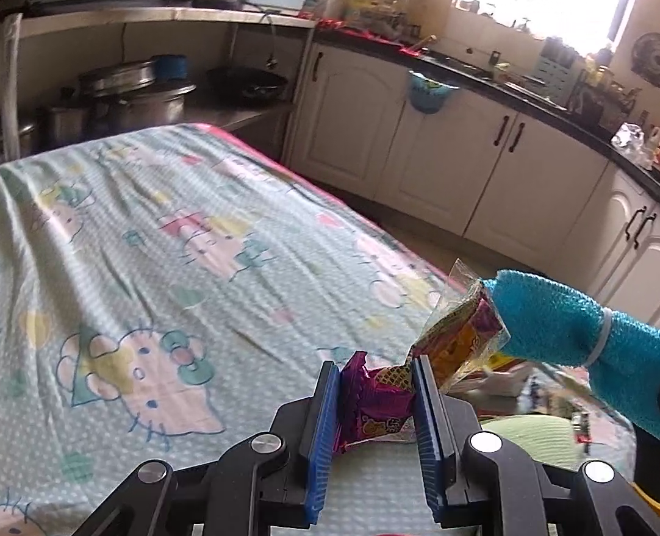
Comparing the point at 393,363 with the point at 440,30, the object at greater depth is the point at 440,30.
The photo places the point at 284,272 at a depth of 13 inches.
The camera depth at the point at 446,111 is 50 inches.
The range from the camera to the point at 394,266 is 15 inches.
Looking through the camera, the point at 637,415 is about 5 inches away.
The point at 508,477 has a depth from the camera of 2 inches.
